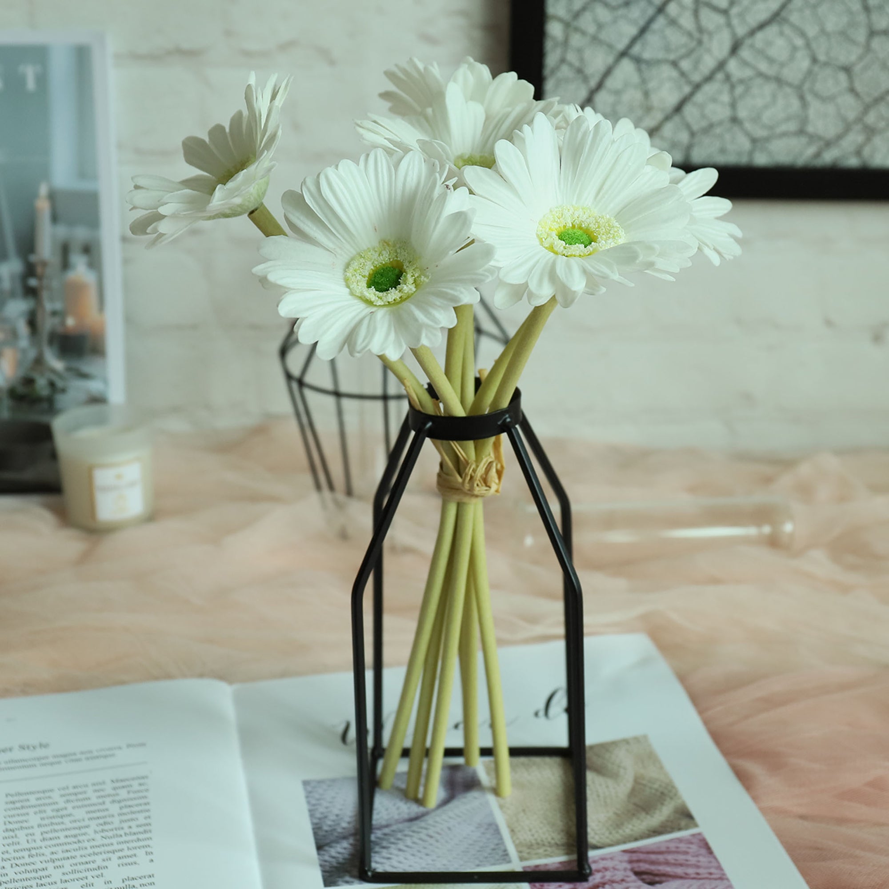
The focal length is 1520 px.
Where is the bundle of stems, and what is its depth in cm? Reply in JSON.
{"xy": [454, 555], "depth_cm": 64.6}
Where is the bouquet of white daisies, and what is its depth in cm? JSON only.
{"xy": [426, 282], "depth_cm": 56.0}
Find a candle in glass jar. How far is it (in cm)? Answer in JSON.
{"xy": [104, 466], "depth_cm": 92.8}
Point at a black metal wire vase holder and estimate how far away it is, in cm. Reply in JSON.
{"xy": [572, 631], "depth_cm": 65.6}
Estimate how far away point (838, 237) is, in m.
1.030
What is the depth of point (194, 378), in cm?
104.7
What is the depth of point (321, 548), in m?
0.931
